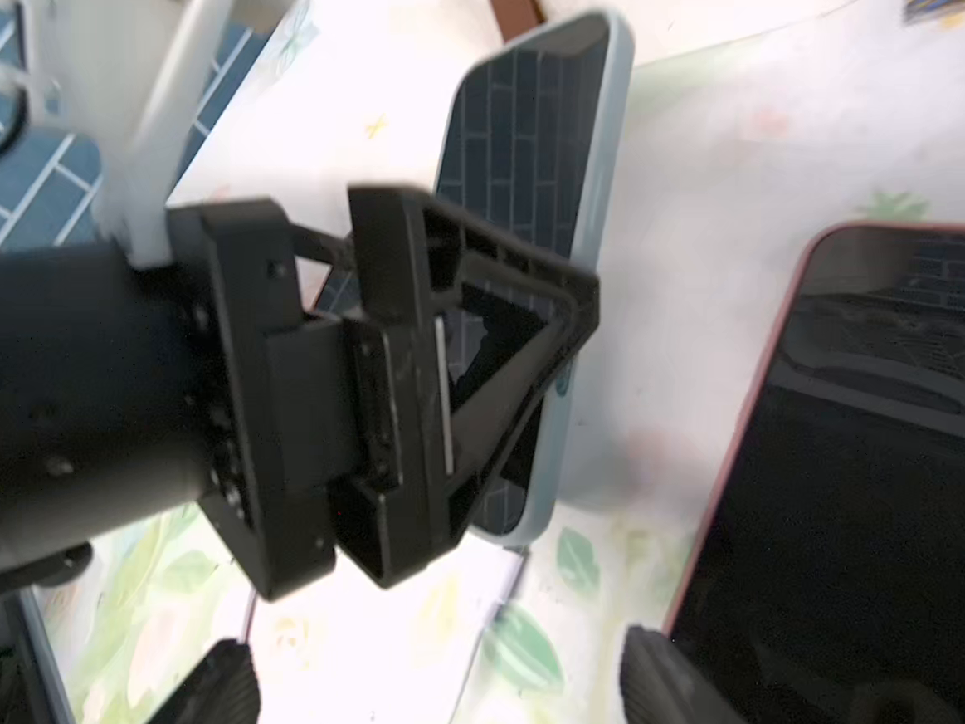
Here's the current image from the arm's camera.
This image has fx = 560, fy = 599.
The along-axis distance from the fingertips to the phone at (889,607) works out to 1.2 in.
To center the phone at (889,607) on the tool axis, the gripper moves 4.3 in right and 1.0 in down.
